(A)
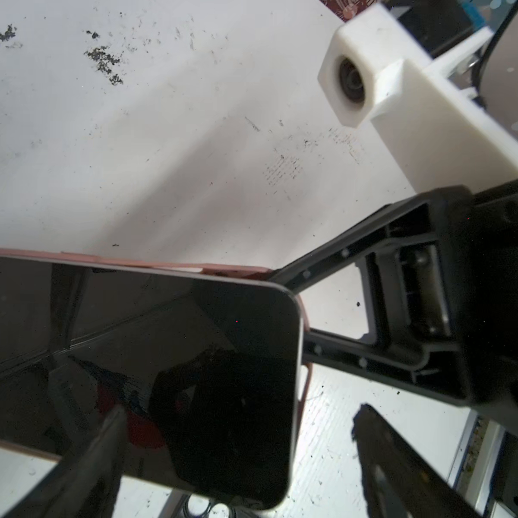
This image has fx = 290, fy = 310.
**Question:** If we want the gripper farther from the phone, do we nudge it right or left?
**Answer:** Right

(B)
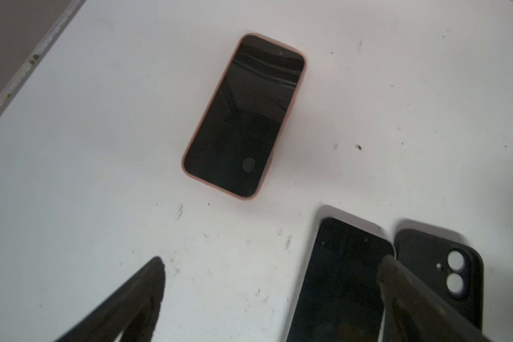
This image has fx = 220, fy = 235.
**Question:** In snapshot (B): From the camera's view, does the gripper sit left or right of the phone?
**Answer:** Left

